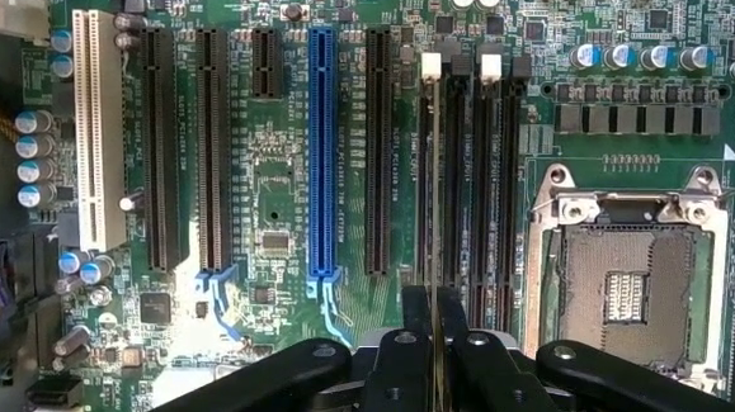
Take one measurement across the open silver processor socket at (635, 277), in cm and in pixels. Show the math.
Actual size ≈ 7.7 cm
Edges: (527, 275), (726, 279)
Apparent size = √((726 - 527)² + (279 - 275)²) = 199 px
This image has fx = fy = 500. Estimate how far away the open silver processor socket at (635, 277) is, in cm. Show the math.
Depth = focal length · actual size / apparent size = 500 · 7.7 / 199 = 19.3 cm
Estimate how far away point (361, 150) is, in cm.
18.9
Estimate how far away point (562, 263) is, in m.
0.19
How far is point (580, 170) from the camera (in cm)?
18.8
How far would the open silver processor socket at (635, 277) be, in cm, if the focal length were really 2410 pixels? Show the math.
Depth = focal length · actual size / apparent size = 2410 · 7.7 / 199 = 93.3 cm
